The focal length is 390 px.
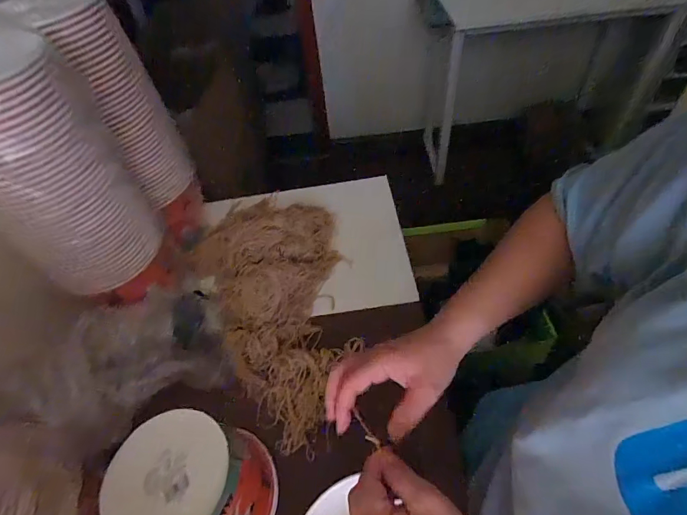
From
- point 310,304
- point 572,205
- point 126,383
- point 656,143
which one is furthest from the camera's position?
point 310,304

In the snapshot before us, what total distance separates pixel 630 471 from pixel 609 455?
0.043 ft

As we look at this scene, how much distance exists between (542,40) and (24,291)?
873 millimetres

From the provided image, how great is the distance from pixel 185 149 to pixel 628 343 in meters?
0.739

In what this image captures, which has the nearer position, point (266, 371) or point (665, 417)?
point (665, 417)

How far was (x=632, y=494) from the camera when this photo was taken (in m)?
0.211

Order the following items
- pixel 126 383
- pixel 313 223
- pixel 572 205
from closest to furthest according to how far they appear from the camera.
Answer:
pixel 572 205 → pixel 126 383 → pixel 313 223

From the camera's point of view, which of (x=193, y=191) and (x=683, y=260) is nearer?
(x=683, y=260)

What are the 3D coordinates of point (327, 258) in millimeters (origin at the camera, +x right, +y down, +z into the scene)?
(-29, 3, 720)

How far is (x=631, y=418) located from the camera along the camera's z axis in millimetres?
215

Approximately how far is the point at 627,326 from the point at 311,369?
1.330 ft

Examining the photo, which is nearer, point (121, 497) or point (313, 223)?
point (121, 497)

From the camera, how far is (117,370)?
0.524 meters

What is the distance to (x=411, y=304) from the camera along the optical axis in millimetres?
653

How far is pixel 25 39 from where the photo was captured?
0.423 m

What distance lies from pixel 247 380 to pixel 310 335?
120 millimetres

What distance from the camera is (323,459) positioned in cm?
51.6

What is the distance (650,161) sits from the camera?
10.51 inches

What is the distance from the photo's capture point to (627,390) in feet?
0.728

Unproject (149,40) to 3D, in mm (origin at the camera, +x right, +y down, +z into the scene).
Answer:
(-334, -374, 667)

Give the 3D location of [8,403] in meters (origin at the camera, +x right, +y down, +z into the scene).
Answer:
(-0.378, 0.164, 0.436)

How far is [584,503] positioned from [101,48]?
2.356 ft

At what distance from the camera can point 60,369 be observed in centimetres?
48.7
